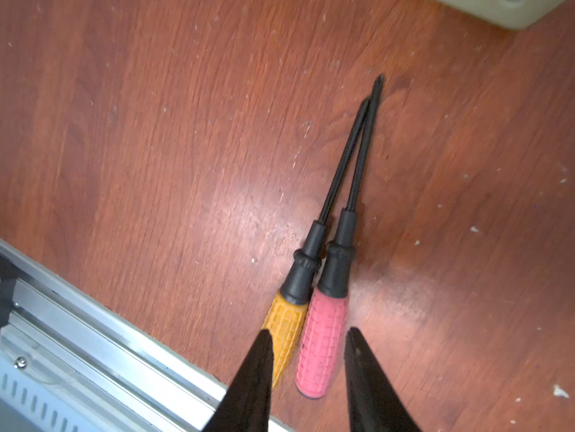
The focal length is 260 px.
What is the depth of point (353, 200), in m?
0.136
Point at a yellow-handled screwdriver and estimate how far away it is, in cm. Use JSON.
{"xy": [286, 315], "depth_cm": 14.1}
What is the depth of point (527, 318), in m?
0.132
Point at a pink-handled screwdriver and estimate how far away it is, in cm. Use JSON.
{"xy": [322, 338], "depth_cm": 13.6}
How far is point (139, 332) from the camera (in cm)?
18.6
